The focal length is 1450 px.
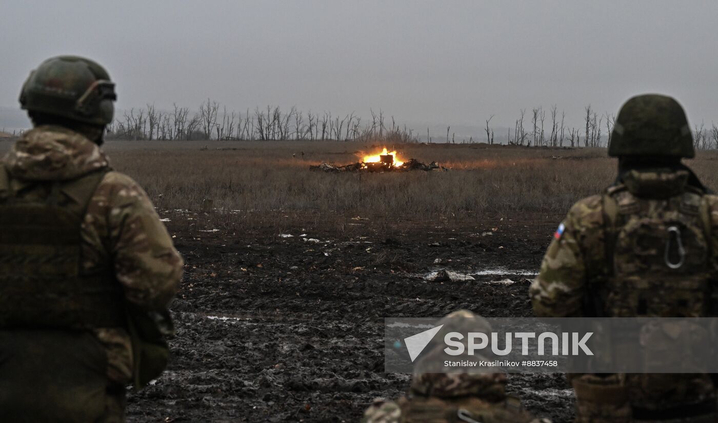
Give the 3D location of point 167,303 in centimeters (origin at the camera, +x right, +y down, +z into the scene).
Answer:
(-76, 37, 577)

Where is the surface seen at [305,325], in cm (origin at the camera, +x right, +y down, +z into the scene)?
(-57, 122, 1552)

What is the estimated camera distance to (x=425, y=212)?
3587 centimetres

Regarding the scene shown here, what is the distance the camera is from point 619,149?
6.03 metres

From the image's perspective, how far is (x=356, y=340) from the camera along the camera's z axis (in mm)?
14312

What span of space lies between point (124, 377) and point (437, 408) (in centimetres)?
144

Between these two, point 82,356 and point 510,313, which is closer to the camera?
point 82,356

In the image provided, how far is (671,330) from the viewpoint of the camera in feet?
19.2

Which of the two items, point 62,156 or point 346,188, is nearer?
point 62,156

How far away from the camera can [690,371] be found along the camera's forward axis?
19.1 ft

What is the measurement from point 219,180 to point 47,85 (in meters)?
45.9

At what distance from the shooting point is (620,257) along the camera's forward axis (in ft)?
19.3

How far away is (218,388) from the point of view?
11555 mm

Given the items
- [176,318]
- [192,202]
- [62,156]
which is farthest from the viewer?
[192,202]

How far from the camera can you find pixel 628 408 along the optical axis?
5.85 meters

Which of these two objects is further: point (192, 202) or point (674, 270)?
point (192, 202)

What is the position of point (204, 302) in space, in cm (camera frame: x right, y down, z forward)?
(-186, 110, 1748)

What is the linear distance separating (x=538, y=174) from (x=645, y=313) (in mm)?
45943

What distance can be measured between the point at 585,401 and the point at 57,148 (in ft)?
7.78

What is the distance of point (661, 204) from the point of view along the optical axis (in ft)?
19.2

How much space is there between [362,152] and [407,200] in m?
35.7

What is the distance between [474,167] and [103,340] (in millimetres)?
62438

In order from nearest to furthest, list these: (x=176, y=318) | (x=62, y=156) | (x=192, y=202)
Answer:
(x=62, y=156) → (x=176, y=318) → (x=192, y=202)
